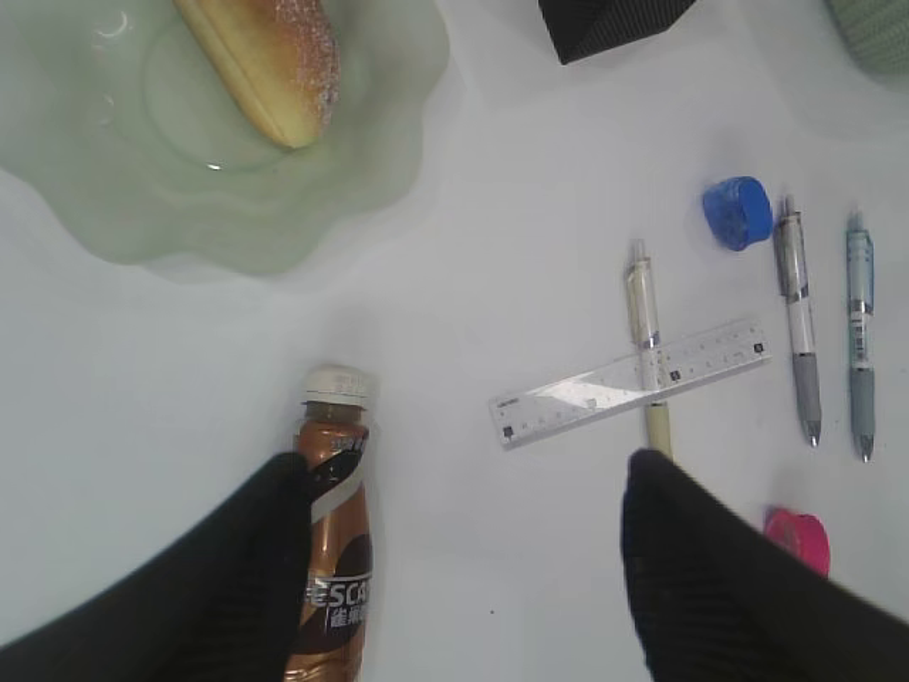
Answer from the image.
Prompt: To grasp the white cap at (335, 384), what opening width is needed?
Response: about 0.8 inches

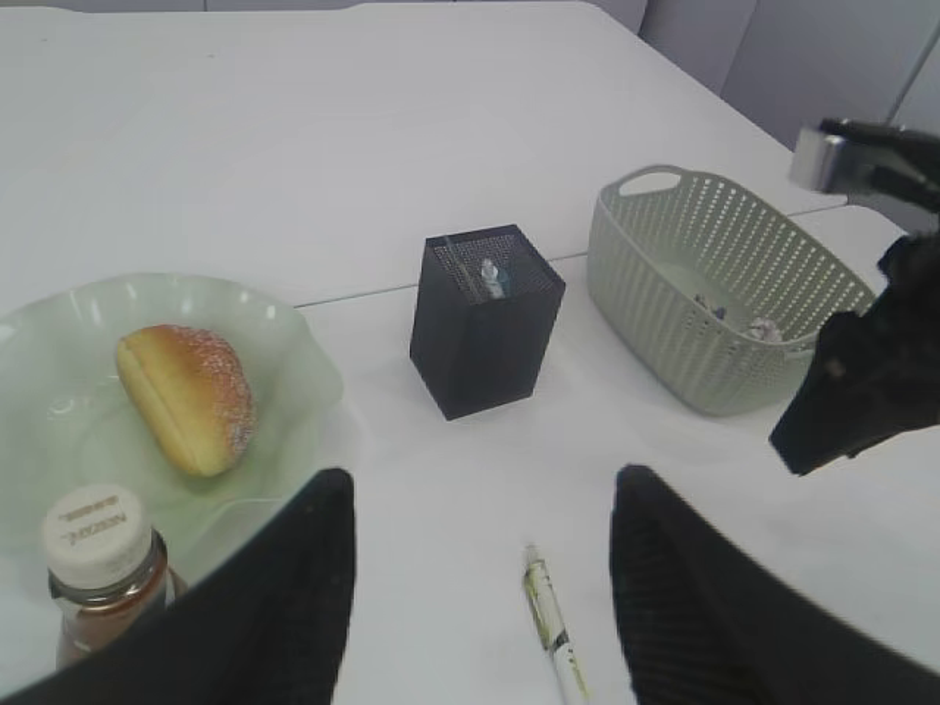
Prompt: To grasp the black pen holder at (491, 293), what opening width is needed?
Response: about 3.7 inches

